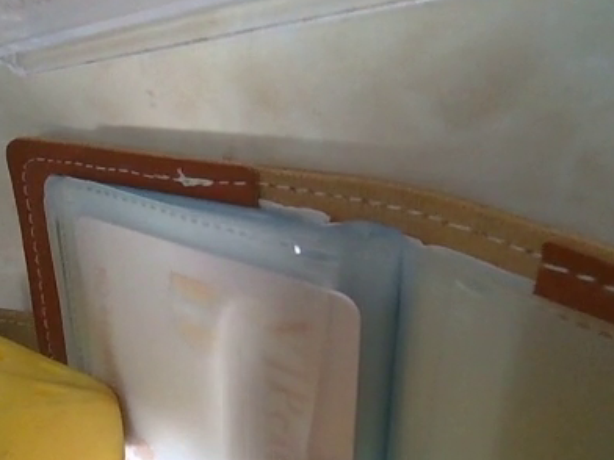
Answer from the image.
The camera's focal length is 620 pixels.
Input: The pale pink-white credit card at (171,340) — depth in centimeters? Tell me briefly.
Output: About 10.6 centimetres.
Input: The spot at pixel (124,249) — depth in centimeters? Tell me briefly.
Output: About 10.7 centimetres.
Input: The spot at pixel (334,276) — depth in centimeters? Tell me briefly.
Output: About 8.4 centimetres.
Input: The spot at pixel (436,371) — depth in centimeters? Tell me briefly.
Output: About 8.4 centimetres.
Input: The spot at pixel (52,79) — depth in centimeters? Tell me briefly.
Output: About 11.1 centimetres.
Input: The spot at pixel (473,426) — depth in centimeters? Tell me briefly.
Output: About 8.2 centimetres.
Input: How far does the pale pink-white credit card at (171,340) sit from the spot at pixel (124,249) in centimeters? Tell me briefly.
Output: About 1.8 centimetres.
